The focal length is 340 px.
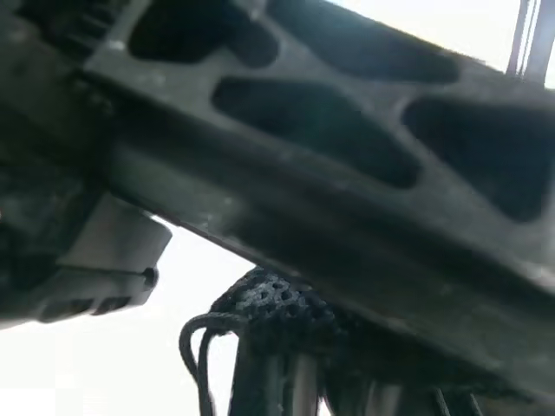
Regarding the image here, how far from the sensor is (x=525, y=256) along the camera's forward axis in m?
0.056

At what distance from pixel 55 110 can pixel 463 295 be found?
0.086m

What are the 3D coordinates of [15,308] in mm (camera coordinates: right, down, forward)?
(-54, 21, 71)

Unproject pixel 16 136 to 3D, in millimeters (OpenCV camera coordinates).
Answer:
(-51, -14, 68)

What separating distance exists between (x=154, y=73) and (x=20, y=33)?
0.027 meters

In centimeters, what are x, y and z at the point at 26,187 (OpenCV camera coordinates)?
(-5.3, -0.4, 7.3)

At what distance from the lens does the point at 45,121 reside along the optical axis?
0.225 feet

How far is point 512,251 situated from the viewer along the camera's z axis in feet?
0.185

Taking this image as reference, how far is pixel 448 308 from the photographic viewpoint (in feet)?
0.202

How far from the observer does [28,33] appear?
0.213 feet

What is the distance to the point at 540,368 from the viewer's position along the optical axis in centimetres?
5.4

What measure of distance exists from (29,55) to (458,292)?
0.091 m

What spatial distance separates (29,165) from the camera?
0.072 meters

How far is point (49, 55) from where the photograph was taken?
0.067 meters

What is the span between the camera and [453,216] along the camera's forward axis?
5.8cm

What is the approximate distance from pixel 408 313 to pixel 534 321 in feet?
0.063
